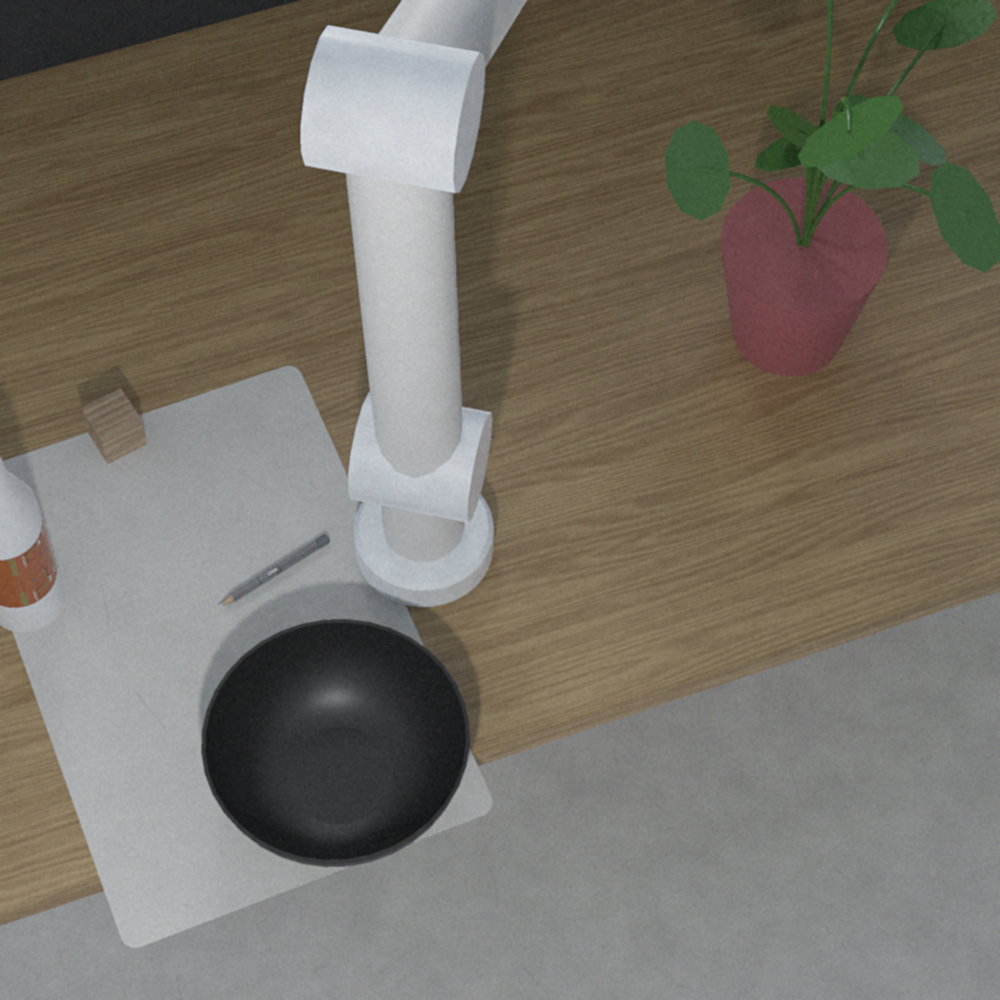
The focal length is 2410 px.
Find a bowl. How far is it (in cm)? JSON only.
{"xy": [335, 742], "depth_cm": 183.3}
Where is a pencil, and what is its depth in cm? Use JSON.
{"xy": [276, 570], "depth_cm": 190.3}
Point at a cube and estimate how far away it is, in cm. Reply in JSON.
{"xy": [114, 426], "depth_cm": 193.7}
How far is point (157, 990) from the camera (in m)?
2.563
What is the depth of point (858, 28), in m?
2.205
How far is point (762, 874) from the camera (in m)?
2.635
